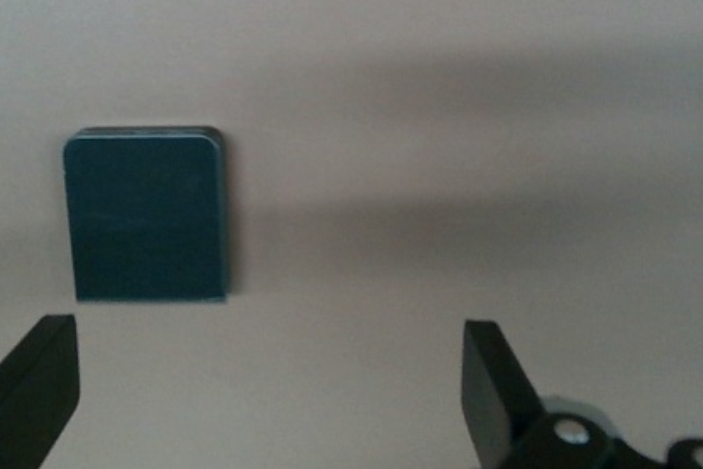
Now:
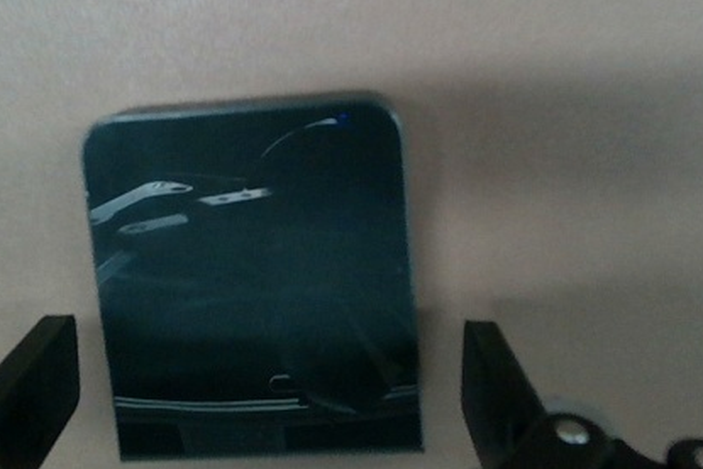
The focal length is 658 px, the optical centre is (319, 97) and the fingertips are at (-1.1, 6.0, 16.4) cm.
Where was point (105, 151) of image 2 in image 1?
[80, 159]
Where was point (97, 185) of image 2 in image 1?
[73, 182]
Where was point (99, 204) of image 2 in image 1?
[73, 189]
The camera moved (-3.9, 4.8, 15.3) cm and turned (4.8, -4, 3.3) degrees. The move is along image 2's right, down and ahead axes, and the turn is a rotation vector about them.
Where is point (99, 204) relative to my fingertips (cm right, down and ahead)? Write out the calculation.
Same point in image 1: (73, 189)
Lens distortion: small
With the camera's turn undone = (73, 189) rotated by (-4.8, 4, -3.3) degrees = (128, 256)
Shift in y = 256 − 204 = 52 px
Pixels from centre = 256 − 97 = 159 px
Depth = (focal length × move down − pixels from centre × move ahead) ÷ shift = (658 × 4.8 − 159 × 15.3) ÷ 52 = (3158.4 − 2432.7) ÷ 52 = 725.7 ÷ 52 = 14.0 cm
Right of the camera = (x − centre x) × depth ÷ focal length = (99 − 319) × 14.0 ÷ 658 = -4.7 cm
Down from the camera = (y − centre y) × depth ÷ focal length = (204 − 97) × 14.0 ÷ 658 = 2.3 cm
Offset = (right, down, depth) − fingertips = (-4.7, 2.3, 14.0) − (-1.1, 6.0, 16.4) = (-3.6, -3.7, -2.4) cm
Would the fingertips close on that exact spot? no
